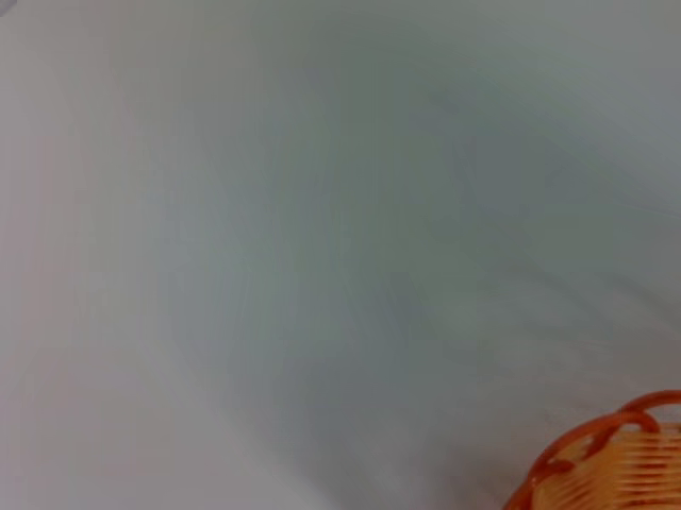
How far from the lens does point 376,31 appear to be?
274 millimetres

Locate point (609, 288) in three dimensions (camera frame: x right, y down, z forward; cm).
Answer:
(9.8, 1.1, 23.2)

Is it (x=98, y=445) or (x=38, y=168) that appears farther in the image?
(x=38, y=168)

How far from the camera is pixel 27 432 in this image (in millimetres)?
221

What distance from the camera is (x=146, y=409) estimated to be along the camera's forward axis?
8.73 inches

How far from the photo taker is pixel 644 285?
23.2 centimetres

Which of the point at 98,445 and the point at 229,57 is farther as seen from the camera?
the point at 229,57

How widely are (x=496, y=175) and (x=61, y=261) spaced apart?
16.7cm

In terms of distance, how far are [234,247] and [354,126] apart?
0.224 ft

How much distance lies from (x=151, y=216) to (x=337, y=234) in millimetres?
71

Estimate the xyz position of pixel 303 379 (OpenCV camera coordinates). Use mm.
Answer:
(-10, 42, 224)

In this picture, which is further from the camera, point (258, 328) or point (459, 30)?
point (459, 30)

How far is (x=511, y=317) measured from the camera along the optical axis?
229mm

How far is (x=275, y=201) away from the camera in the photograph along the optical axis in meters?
0.248

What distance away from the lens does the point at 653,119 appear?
0.843 ft

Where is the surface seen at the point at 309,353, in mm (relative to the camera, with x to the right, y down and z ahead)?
(-9, 34, 227)

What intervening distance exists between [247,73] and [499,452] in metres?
0.175

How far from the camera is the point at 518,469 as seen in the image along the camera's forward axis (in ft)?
0.693

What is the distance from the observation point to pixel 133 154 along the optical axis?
10.08 inches

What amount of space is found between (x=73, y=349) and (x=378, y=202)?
0.401 feet

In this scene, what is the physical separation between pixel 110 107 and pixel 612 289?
20.5 centimetres
